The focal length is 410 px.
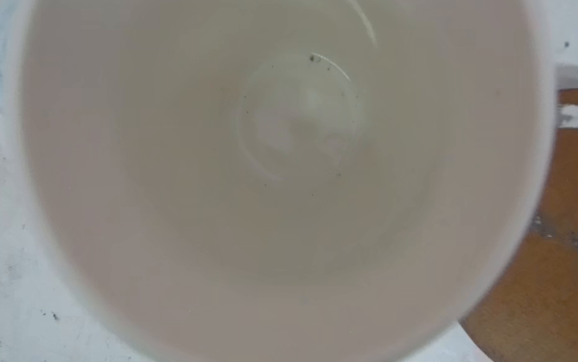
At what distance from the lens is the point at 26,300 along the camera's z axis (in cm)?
18.6

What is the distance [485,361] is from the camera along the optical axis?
0.577 feet

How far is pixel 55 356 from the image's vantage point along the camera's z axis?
0.613 feet

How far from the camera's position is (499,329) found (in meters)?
0.162

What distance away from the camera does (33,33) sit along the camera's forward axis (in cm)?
6.3

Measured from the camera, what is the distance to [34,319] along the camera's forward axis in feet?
0.611

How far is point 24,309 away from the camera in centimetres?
18.6
